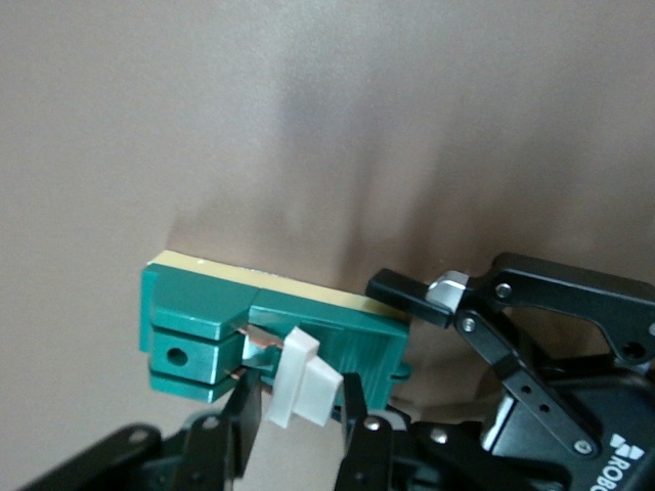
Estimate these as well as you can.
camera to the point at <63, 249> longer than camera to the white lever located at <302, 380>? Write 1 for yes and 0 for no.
1

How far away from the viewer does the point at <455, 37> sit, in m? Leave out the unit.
0.150

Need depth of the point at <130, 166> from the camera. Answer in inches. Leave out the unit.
7.0

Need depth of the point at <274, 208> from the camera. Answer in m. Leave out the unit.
0.178

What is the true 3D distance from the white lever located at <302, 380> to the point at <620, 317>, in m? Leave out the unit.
0.112

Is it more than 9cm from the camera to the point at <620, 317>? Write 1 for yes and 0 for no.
1

